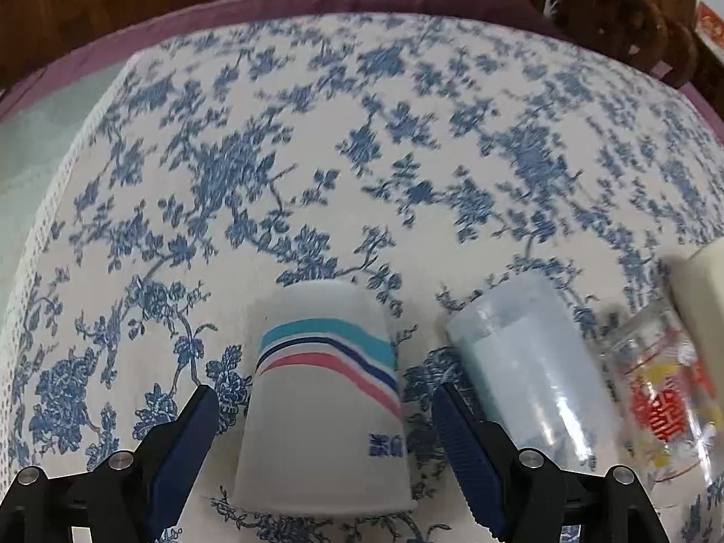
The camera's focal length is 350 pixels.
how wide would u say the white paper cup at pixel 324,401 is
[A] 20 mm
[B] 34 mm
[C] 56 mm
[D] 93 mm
C
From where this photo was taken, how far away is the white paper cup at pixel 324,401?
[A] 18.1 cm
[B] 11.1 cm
B
